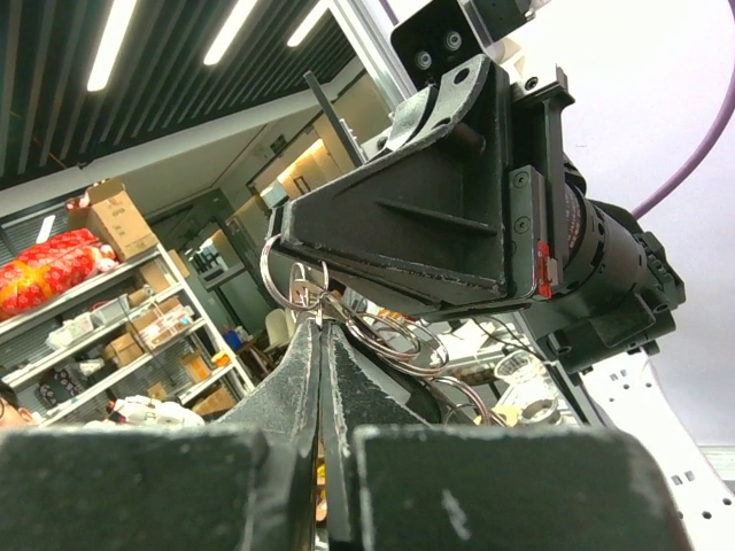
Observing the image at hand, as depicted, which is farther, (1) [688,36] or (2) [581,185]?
(1) [688,36]

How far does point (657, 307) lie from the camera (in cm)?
29.0

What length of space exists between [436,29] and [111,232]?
3719 mm

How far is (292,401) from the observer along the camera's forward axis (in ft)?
0.29

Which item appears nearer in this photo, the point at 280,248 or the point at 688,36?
the point at 280,248

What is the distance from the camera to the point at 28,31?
8.215 feet

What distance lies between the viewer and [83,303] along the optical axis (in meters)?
3.42

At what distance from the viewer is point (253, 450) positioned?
0.122ft

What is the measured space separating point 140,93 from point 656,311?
13.128ft

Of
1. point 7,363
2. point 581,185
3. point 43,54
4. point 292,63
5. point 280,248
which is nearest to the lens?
point 280,248

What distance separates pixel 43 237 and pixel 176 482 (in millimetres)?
4416

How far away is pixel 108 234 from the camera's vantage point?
3453 millimetres

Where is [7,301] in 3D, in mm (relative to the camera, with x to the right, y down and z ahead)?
(-2325, 167, 2994)

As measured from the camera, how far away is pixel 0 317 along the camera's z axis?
9.882ft

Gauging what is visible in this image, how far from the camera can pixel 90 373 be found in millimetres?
3293

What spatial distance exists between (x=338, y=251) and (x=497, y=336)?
129.9 cm

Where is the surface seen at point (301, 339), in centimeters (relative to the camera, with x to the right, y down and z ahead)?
(-1.8, 1.7, 12.9)

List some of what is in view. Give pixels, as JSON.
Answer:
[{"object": "small metal key", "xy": [309, 296]}]
